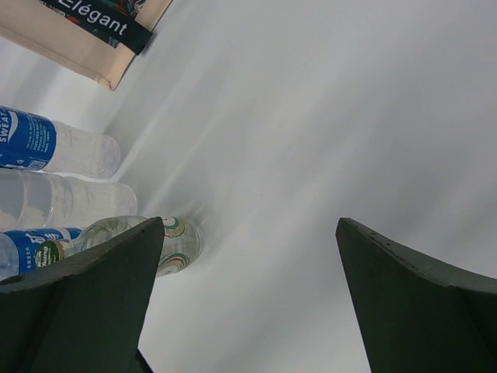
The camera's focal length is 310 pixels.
> Give the straight-line distance between the beverage at (182,246) and the tool tip. (in m) Just the number.
0.194
> The Pocari Sweat bottle at (36,143): how far in front of the fingers, along the direction the hand points, in m? Just the number.
0.166
> Compute the distance along the gripper's forward axis from the finger tips to the canvas bag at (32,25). (in m) Just the number.
0.295
> Check whether the Pocari Sweat bottle at (36,143) lies right of the TCP. Yes or no?
no
> Which way to the canvas bag from the tool tip, left or right?
left
